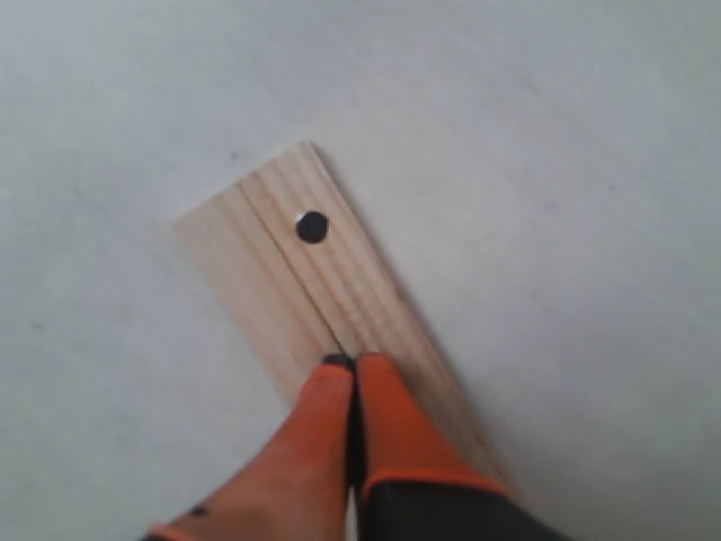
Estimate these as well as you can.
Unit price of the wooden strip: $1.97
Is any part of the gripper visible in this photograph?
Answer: Yes, part of the gripper is visible at the bottom of the photograph.
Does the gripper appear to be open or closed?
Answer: The gripper appears to be closed, or very nearly so, as the tips of its fingers are together.
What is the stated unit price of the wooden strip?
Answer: The price is $1.97.
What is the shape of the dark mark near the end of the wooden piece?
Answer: The dark mark is roughly circular.
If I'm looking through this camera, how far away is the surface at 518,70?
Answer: 12.6 centimetres
